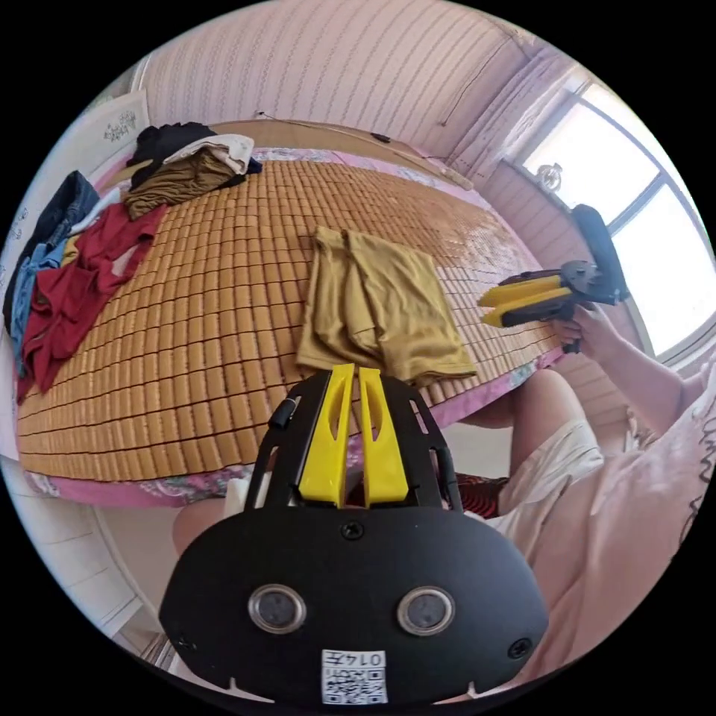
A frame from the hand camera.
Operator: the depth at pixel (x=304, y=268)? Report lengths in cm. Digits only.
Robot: 30.3
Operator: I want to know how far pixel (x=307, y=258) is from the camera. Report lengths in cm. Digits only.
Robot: 31.2
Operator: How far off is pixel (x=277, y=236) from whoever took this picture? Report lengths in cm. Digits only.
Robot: 31.2
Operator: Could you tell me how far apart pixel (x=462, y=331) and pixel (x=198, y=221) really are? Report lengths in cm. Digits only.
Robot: 55.5
